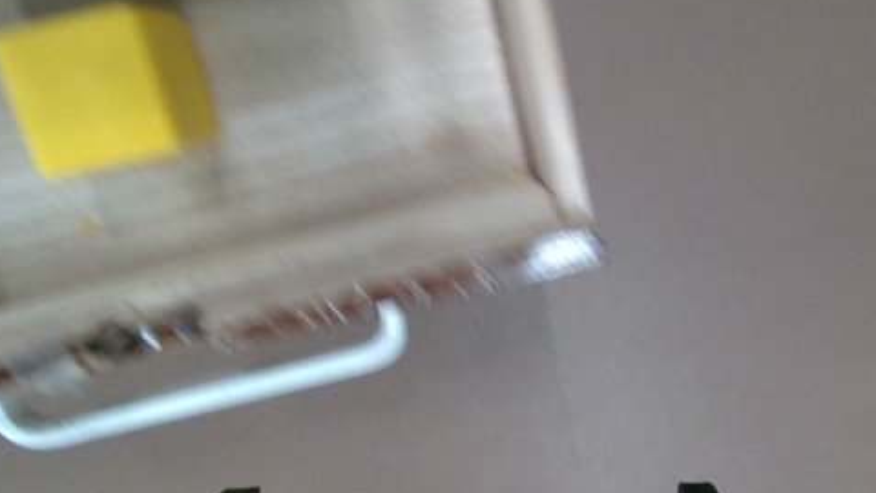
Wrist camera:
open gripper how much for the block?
0.068 meters
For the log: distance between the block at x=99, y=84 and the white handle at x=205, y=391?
0.236 meters
